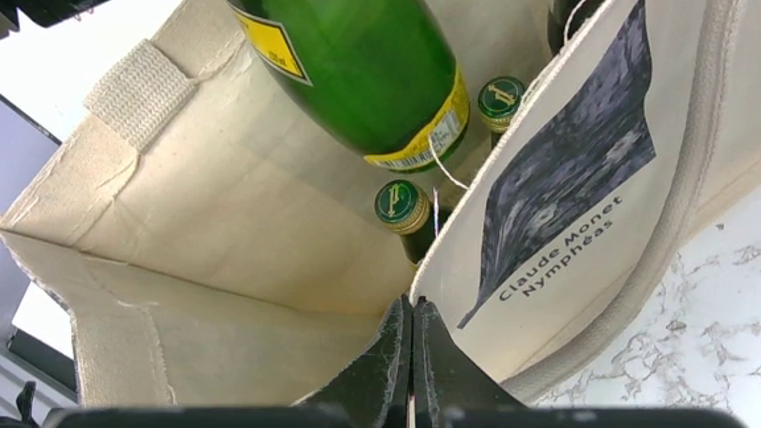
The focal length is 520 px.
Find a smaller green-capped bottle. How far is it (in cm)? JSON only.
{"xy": [403, 205], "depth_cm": 27.7}
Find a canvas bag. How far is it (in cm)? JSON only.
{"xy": [216, 252], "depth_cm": 27.9}
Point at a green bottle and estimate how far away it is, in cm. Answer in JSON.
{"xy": [341, 28], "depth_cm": 18.0}
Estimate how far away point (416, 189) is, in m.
0.281
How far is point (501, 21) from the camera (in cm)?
29.1
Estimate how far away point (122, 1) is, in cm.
55.0
